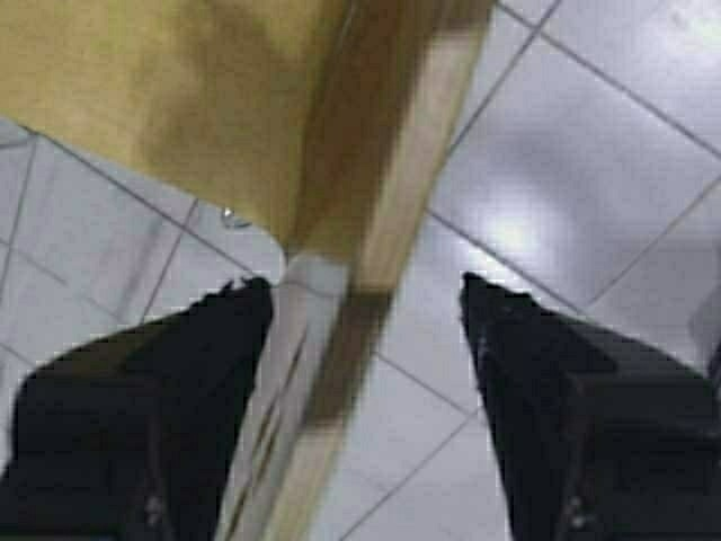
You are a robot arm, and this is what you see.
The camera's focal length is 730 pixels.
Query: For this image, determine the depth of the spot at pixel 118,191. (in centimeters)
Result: about 110.1 centimeters
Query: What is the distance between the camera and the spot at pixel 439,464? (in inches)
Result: about 49.4 inches
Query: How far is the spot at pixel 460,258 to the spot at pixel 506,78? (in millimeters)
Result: about 252 millimeters
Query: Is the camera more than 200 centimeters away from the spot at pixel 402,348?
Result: nope
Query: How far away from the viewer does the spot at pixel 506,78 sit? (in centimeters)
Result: about 88.0 centimeters
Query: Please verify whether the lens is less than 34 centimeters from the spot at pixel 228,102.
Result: nope
